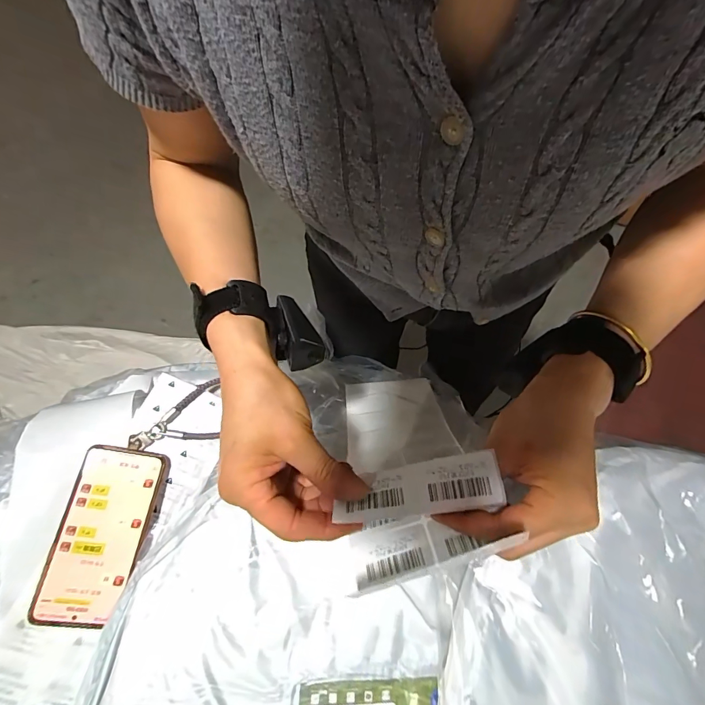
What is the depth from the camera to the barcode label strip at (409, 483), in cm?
23.6
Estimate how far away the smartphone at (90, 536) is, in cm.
38.3
